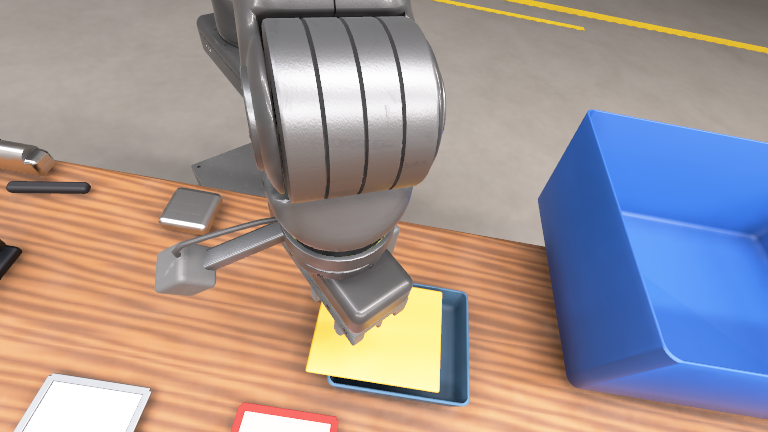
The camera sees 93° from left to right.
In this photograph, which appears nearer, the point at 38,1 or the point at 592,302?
the point at 592,302

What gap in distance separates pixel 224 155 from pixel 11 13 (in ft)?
6.312

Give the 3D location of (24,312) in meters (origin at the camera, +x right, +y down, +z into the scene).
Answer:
(-0.373, 0.100, 0.380)

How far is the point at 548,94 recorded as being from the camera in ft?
7.402

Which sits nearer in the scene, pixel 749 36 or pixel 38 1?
pixel 38 1

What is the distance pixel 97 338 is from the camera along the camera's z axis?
1.229ft

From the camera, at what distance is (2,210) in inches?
17.36

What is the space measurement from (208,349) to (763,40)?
4.756 m

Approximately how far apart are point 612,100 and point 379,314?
2.660m

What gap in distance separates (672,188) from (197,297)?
0.647 meters

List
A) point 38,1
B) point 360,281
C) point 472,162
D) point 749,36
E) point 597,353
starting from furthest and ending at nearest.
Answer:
point 749,36 > point 38,1 > point 472,162 > point 597,353 > point 360,281

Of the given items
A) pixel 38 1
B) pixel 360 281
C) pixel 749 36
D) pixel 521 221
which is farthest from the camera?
pixel 749 36

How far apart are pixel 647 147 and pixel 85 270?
0.700m

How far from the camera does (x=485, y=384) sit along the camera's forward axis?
0.399 m

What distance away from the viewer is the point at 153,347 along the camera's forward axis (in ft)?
1.236

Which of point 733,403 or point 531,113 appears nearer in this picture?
point 733,403

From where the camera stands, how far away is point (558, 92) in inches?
89.90

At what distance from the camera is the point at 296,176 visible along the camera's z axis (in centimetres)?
13.1

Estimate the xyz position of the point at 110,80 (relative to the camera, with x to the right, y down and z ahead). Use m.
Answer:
(-1.358, -0.673, 1.817)

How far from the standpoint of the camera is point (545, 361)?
422 millimetres

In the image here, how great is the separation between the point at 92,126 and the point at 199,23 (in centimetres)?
123.8

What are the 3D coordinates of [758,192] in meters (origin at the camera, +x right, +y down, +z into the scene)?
(0.525, -0.033, 0.513)

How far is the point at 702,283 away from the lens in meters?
0.512
